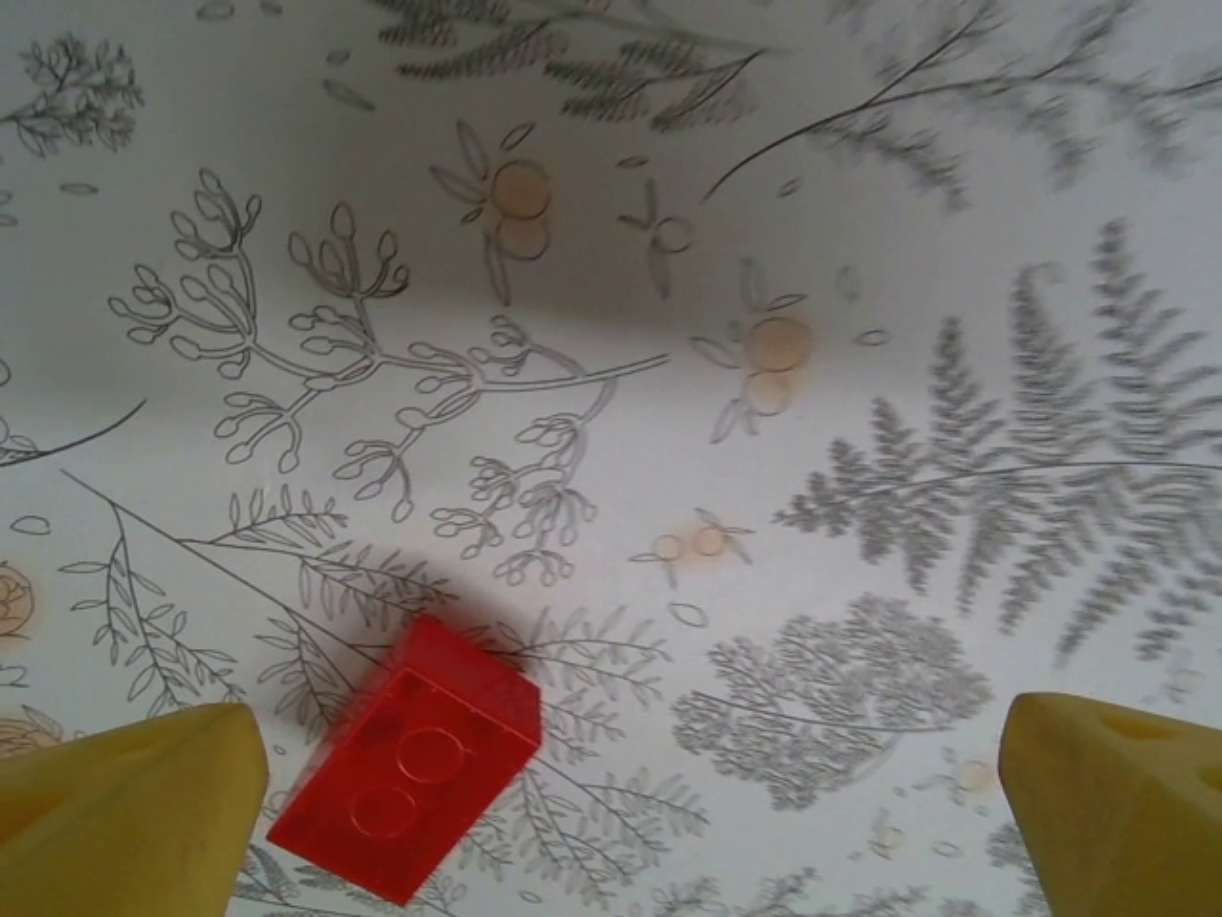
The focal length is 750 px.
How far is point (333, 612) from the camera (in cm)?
15.5
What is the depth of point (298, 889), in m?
0.174
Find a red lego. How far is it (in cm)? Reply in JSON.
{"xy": [443, 725], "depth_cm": 14.0}
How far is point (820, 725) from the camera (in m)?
0.176
